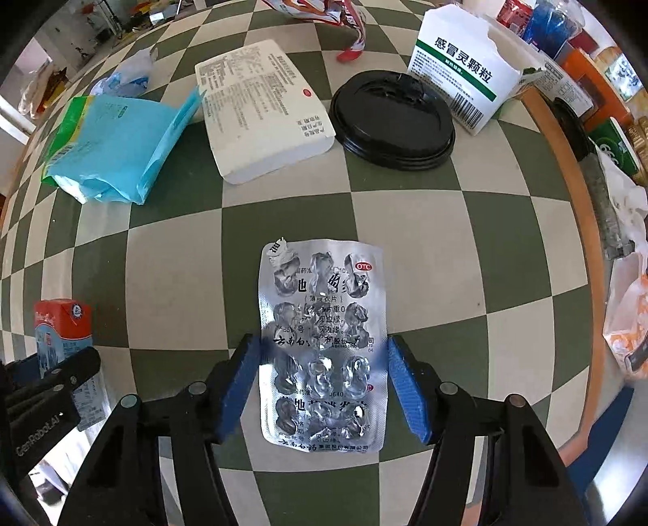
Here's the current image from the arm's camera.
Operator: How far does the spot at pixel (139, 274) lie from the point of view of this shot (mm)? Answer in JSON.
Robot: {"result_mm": 136}
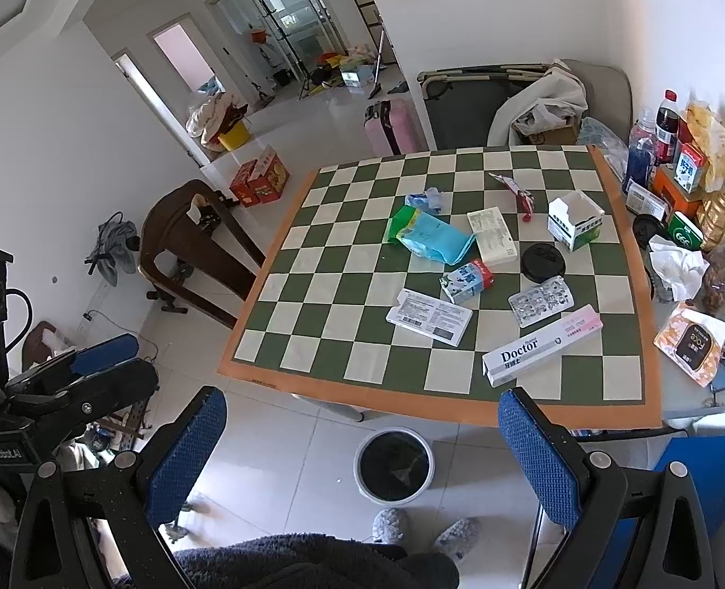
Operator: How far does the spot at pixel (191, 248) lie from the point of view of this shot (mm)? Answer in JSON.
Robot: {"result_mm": 1045}
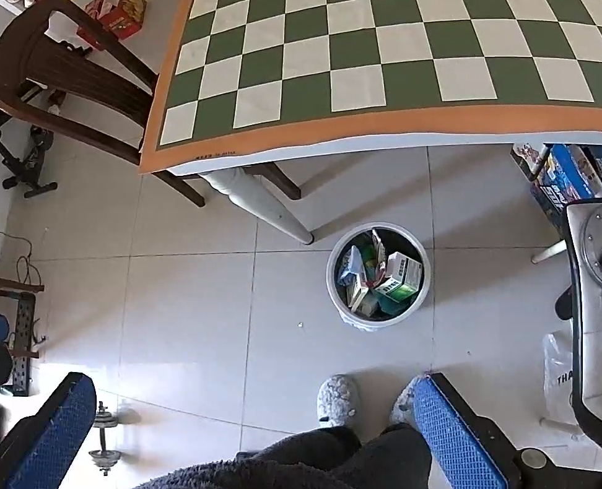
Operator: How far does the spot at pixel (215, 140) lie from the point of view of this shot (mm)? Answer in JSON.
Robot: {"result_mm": 570}
